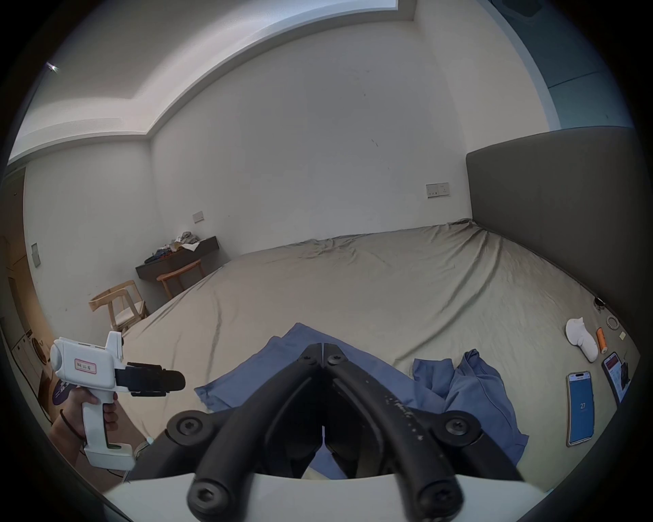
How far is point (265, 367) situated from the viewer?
0.381 m

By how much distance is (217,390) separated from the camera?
12.66 inches

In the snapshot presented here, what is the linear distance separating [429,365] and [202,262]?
228.6cm

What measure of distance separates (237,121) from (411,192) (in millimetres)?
1558

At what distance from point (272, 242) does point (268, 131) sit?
0.948 meters

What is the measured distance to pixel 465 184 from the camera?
42.39 inches

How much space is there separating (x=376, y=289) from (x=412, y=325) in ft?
0.723

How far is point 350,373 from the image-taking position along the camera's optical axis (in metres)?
0.074

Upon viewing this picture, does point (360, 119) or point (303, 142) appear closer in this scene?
point (360, 119)

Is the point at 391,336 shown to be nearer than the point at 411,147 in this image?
Yes

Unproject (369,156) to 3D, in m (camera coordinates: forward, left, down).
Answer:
(1.200, -0.302, -0.736)

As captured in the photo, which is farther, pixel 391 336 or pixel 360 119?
pixel 360 119

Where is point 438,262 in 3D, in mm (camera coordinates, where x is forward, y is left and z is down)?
(705, -457, 4)

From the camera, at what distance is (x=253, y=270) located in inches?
45.28

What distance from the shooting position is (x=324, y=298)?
65.5 centimetres

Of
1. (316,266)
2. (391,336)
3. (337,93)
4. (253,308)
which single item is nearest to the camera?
(391,336)

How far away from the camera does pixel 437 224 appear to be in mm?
1244

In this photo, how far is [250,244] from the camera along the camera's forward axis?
1678 millimetres

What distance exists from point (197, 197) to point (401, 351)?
2.146m

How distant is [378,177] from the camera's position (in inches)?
48.90

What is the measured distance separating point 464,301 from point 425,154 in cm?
111.8

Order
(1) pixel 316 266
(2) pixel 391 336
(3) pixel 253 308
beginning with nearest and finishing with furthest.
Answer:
(2) pixel 391 336 < (3) pixel 253 308 < (1) pixel 316 266

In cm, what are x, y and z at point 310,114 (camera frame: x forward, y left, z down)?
(116.8, 12.2, -110.3)
